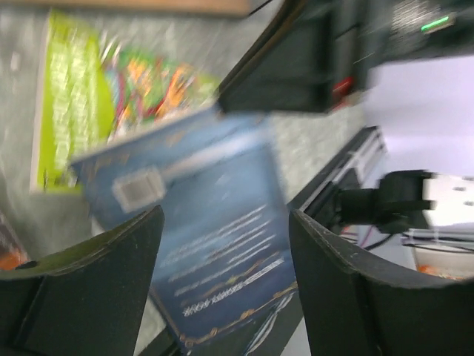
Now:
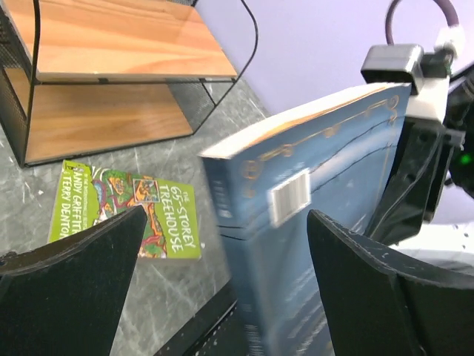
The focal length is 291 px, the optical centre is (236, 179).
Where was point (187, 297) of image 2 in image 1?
hidden
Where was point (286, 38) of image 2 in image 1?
out of view
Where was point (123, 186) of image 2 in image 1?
[148, 82]
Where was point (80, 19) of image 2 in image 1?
out of view
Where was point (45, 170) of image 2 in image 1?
[20, 24]
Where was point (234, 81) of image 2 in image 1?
out of view
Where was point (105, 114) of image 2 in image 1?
out of view
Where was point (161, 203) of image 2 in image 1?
hidden
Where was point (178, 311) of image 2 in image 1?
hidden
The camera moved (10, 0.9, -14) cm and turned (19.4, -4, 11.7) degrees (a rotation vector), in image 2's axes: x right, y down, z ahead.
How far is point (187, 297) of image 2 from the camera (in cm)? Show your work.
In image 1: hidden, so can't triangulate
Depth by eye ≈ 42.6 cm
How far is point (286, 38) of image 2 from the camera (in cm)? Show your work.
In image 1: out of view, so can't triangulate
Depth by eye ≈ 75.7 cm
